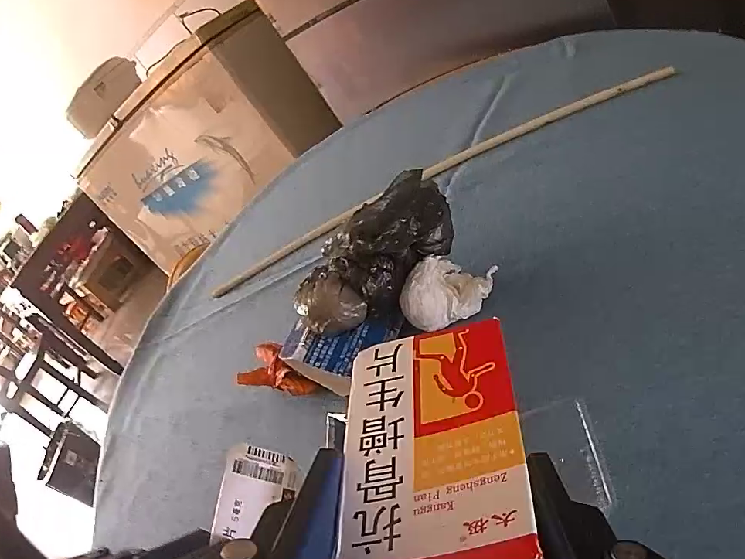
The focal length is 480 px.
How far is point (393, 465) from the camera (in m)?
0.109
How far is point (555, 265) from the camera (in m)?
0.302
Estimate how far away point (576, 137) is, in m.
0.381
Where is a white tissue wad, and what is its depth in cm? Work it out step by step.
Pixel: (439, 294)
Edges: (403, 289), (482, 301)
Apparent span = sqrt((482 - 403)**2 + (301 - 289)**2) = 80 px
Real span ~ 5.0 cm
Distance from the camera = focal length * real span / apparent span = 480 * 5.0 / 80 = 30.0 cm
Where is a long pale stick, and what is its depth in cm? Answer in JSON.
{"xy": [666, 71], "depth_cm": 37.8}
